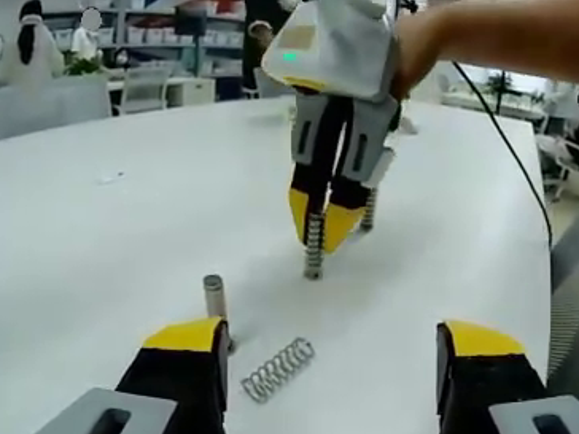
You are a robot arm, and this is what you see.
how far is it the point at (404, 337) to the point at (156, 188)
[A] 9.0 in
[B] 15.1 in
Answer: B
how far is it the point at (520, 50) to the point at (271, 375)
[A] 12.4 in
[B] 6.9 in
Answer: A
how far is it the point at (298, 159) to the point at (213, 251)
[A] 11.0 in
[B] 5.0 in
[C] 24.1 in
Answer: B
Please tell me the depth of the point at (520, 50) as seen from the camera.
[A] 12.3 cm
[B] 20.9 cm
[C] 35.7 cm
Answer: B
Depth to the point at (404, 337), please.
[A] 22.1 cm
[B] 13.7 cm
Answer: A
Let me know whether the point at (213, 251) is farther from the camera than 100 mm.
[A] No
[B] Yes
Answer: B
